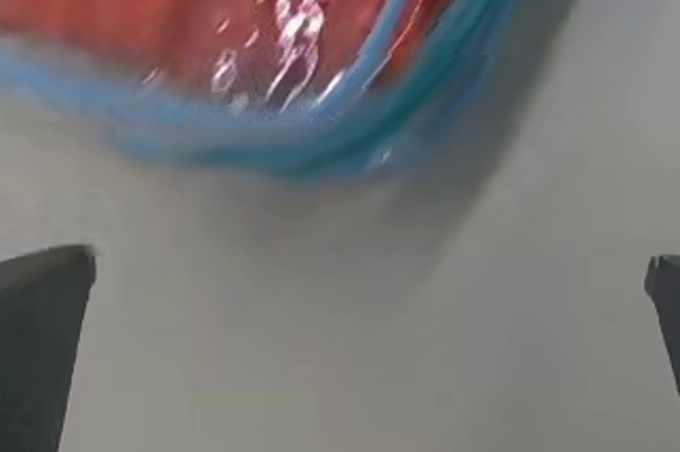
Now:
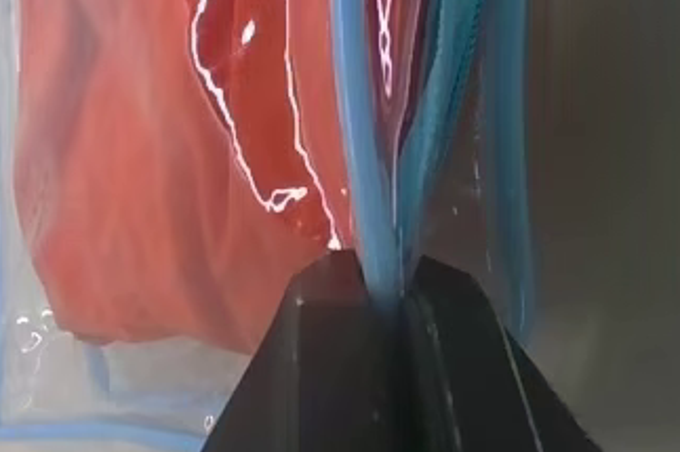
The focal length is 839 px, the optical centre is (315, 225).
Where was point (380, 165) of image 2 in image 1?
moved
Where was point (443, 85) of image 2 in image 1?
moved
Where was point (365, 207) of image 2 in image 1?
moved
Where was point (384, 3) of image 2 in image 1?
moved
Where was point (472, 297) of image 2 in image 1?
on the gripper
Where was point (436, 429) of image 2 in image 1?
on the gripper
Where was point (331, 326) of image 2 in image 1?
on the gripper
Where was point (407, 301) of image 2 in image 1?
on the gripper
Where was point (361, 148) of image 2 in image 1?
moved
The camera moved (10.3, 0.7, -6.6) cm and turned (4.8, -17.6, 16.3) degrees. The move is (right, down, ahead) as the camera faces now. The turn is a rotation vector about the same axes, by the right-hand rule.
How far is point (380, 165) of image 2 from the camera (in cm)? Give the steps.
Same point in image 1: it moved, so can't triangulate
Depth: about 8.1 cm
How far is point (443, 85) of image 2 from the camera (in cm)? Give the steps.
Same point in image 1: it moved, so can't triangulate
Depth: about 8.3 cm
